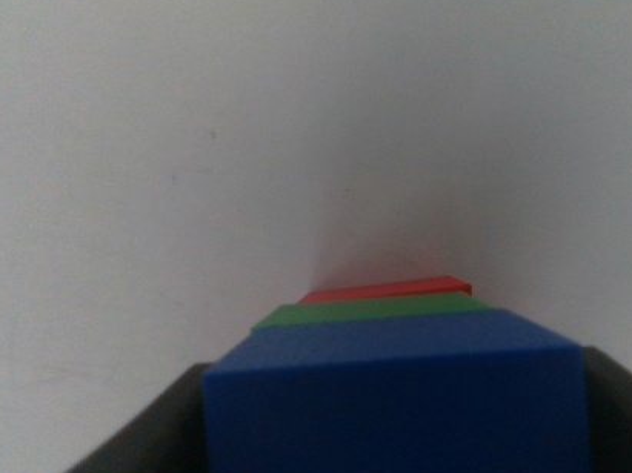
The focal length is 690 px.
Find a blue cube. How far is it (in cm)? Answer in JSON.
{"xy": [403, 412], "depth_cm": 10.1}
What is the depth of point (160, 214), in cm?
24.2
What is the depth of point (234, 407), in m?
0.100
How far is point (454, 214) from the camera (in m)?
0.242
